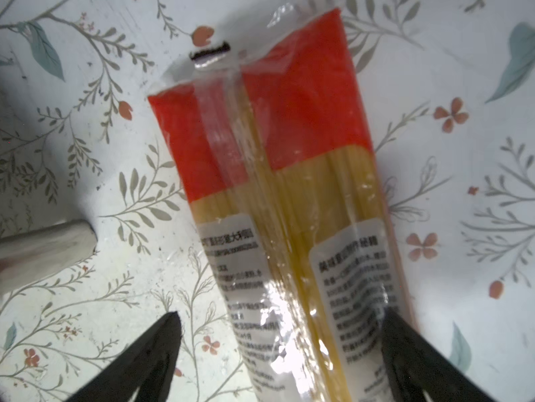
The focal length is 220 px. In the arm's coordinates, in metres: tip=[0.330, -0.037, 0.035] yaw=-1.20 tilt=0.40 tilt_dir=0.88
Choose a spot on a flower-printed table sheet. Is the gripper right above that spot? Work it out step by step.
Flower-printed table sheet: pixel (512, 215)
Going straight down, the gripper lands at: (277, 324)
Error right in the image ≈ 0.098 m
Error up in the image ≈ 0.042 m
Image right, in the arm's axes = (cos(yaw), sin(yaw)) = (cos(-1.20), sin(-1.20)) = (0.362, -0.932)
Image up, in the arm's axes = (-sin(yaw), cos(yaw)) = (0.932, 0.362)
Move = error right · image right + error up · image up = 0.098 · (0.362, -0.932) + 0.042 · (0.932, 0.362) = (0.075, -0.076) m
New position = tip + move = (0.330, -0.037) + (0.075, -0.076) = (0.405, -0.113) m
Distance to move = √(0.075² + (-0.076)²) = 0.107 m
Lined up (within 0.02 m)? 0.107 ≥ 0.02, so no
